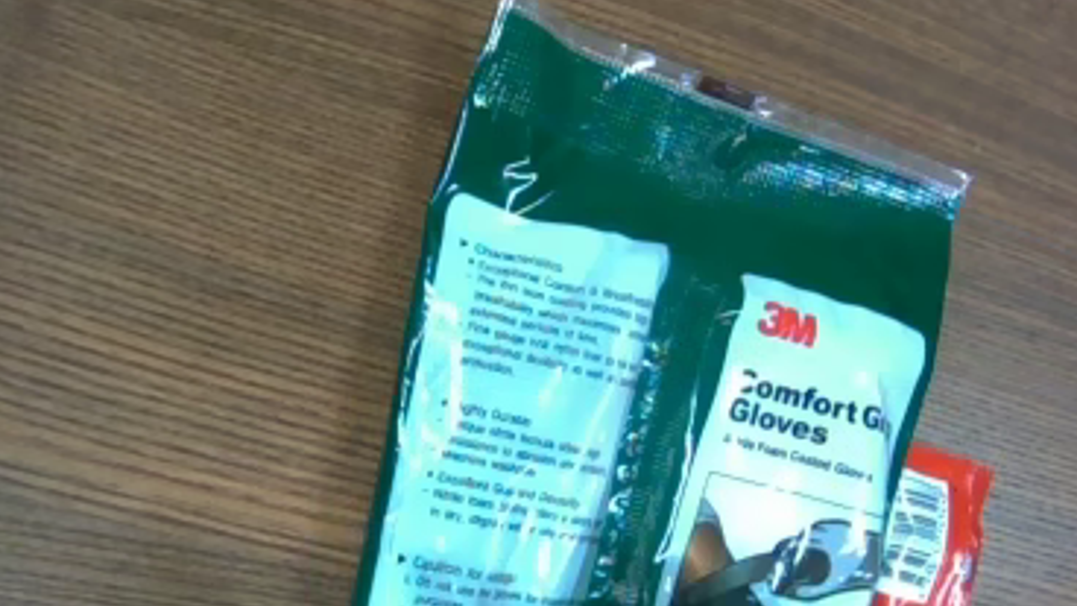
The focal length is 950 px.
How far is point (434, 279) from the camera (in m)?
0.20
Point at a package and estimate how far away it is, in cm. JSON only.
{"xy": [686, 259], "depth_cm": 21.3}
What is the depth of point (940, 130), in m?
0.25
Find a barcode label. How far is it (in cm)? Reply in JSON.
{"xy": [920, 505], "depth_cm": 23.8}
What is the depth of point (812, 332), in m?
0.22
